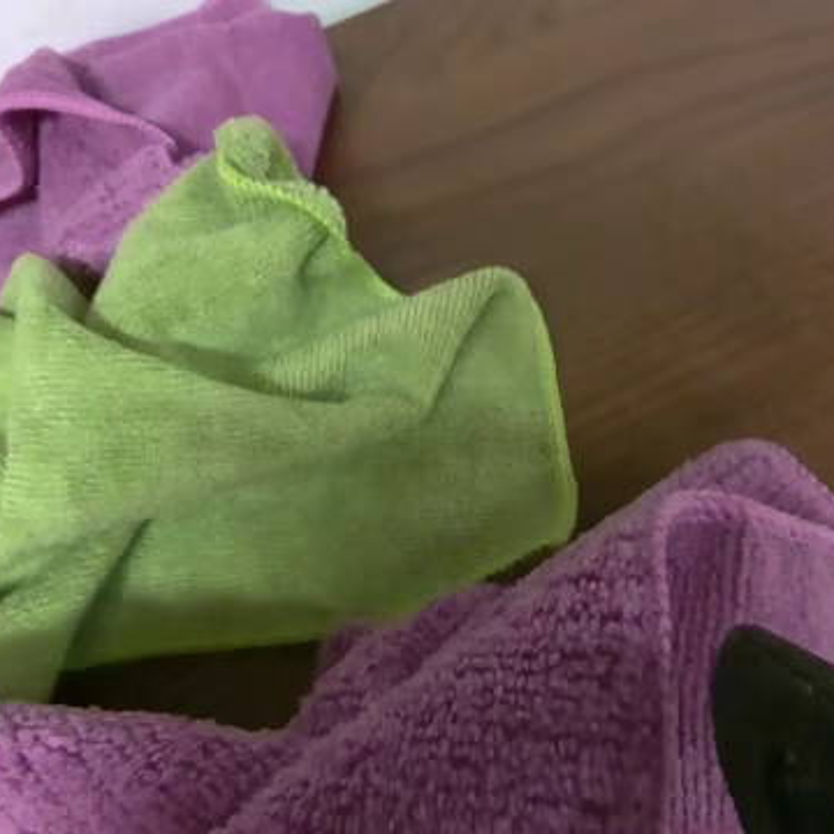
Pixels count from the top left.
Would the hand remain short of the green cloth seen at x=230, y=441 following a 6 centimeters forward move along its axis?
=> Yes
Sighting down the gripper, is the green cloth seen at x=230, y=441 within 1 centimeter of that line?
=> No
